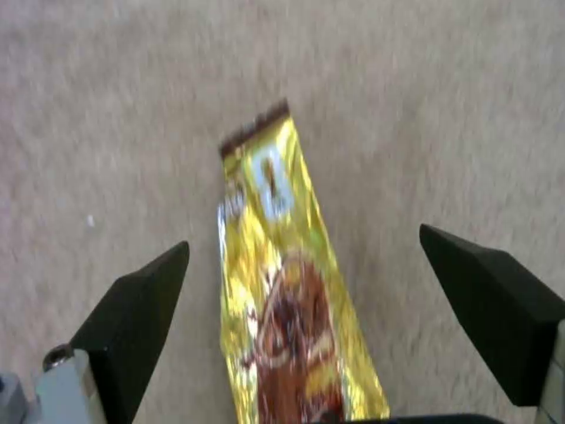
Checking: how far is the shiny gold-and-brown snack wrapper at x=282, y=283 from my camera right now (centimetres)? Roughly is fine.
Estimated at 15 cm.
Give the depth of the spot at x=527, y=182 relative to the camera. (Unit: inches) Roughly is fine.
8 in or so.
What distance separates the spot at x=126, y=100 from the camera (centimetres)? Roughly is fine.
Estimated at 20 cm.
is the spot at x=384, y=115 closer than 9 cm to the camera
no
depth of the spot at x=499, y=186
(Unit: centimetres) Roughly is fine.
I'd estimate 20 cm.
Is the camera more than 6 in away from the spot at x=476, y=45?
yes
